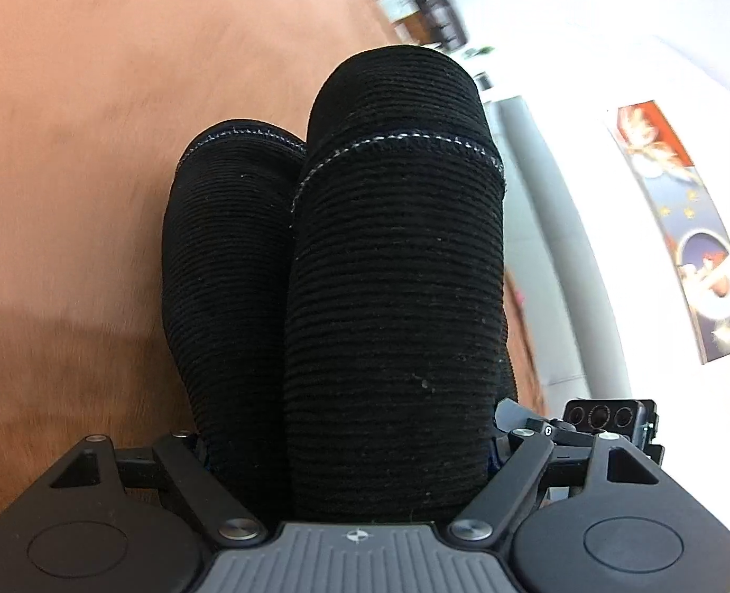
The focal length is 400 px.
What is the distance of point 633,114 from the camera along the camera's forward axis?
1.719 m

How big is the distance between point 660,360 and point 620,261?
528mm

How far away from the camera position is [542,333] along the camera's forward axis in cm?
163.1

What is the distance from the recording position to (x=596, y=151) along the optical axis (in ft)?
5.921

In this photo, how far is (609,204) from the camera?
1731 millimetres

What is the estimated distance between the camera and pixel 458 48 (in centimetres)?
234.8

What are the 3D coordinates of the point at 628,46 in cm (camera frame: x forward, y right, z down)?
(177.3, 174.3, -167.7)

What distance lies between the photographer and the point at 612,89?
5.903ft

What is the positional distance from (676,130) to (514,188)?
1.138 m

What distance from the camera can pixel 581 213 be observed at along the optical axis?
1.786m

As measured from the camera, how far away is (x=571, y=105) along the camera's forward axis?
6.307 ft

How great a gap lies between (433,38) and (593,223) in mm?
1597

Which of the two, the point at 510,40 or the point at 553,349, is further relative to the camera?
the point at 510,40

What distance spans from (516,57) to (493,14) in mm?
600

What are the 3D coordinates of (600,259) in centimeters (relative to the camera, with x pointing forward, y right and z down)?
(170.5, 116.2, -19.5)

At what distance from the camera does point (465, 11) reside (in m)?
2.507

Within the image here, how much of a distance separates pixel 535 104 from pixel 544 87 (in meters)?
0.155

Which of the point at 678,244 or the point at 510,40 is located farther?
the point at 510,40

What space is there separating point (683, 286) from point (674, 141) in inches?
33.13

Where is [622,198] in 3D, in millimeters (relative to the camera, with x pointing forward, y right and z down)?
(1704, 1346, -523)
